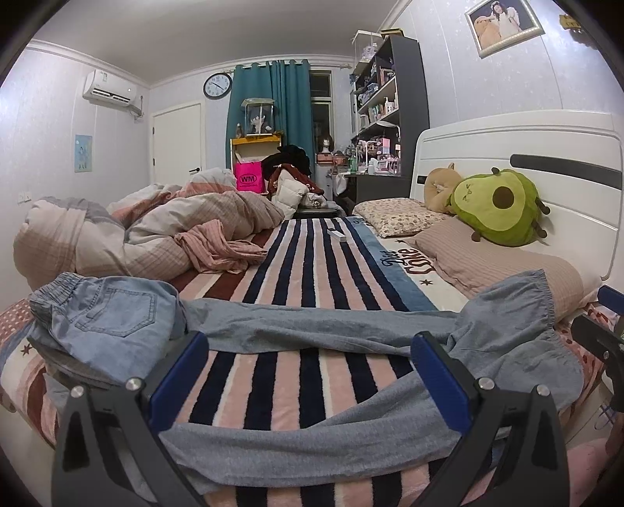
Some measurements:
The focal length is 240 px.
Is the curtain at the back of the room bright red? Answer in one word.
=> No
In three-dimensional space, how far apart are the grey pants at x=312, y=332 and the striped blanket at x=312, y=254 (millimeters)?
=> 493
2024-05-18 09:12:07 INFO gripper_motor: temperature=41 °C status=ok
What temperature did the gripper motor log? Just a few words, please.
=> 41 °C
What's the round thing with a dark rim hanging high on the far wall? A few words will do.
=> A wall clock
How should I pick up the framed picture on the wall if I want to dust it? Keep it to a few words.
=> Hold the frame's edges with both hands
Is the camera more than 600 mm away from the grey pants at x=312, y=332?
=> No
